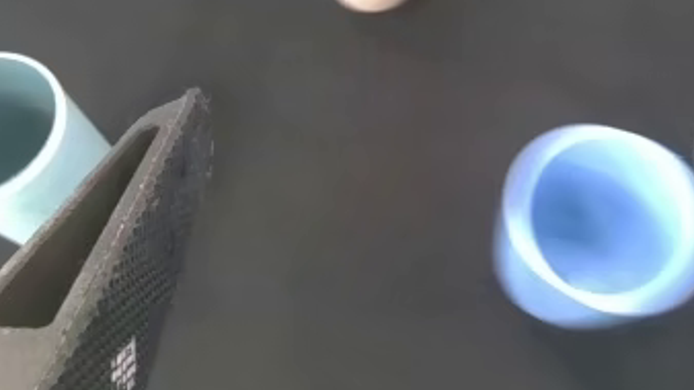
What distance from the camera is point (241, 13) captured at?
0.425 meters

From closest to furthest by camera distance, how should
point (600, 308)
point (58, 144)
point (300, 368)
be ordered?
point (600, 308) < point (58, 144) < point (300, 368)

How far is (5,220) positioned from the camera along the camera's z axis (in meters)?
0.309

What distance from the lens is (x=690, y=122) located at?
38.8cm

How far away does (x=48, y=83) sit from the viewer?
11.92 inches

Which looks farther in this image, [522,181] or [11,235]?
[11,235]

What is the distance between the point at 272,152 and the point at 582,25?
214 millimetres

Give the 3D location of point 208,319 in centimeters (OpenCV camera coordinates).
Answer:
(-7.1, 6.4, 36.1)

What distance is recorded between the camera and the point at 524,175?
0.921ft

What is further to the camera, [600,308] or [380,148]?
[380,148]

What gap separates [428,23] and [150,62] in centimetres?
17.4

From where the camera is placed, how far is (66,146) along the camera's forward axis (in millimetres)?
302

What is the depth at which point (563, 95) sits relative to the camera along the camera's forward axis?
39.8 centimetres

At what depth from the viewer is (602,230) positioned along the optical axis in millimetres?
309

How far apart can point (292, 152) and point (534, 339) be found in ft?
0.559

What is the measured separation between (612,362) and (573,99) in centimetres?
15.6

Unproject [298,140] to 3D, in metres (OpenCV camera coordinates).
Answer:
(-0.027, -0.032, 0.395)

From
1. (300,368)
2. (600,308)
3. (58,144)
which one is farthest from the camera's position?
(300,368)

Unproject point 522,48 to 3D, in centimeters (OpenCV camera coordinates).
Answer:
(11.2, -9.3, 41.0)

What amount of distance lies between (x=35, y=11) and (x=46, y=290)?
0.397 meters

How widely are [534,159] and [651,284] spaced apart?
0.226ft

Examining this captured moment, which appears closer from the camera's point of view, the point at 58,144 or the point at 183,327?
the point at 58,144

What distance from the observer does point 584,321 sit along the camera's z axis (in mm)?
289
